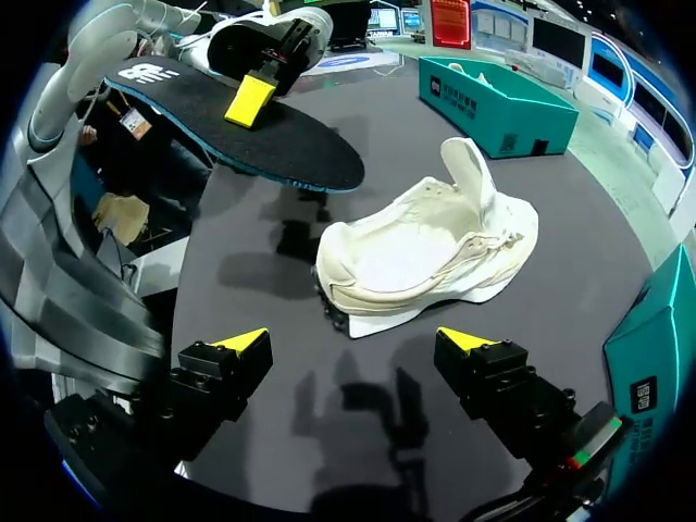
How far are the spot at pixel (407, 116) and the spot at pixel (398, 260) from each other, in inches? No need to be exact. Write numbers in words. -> eighteen inches
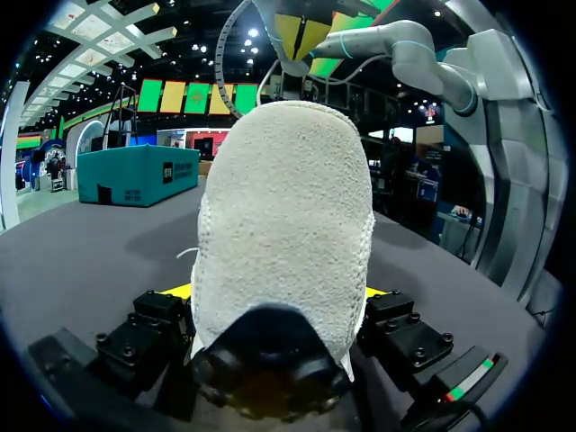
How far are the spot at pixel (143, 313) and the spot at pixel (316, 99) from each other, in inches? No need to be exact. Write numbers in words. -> one hundred two inches
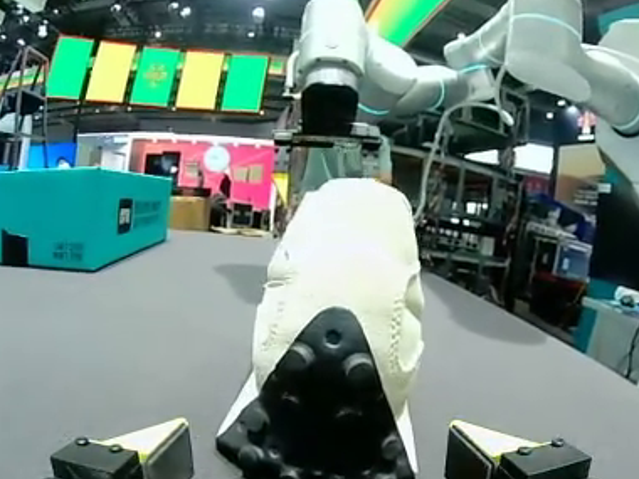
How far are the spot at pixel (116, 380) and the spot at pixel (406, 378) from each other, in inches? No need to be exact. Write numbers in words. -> seven inches
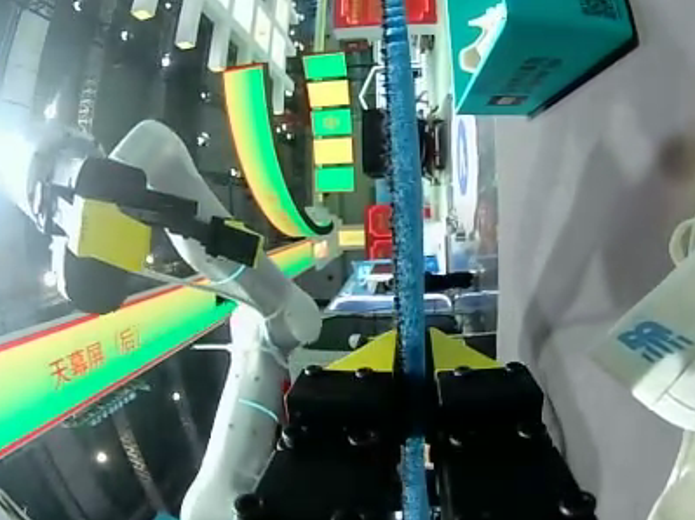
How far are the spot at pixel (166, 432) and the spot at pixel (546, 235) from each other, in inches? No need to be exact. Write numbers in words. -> two hundred ninety-three inches
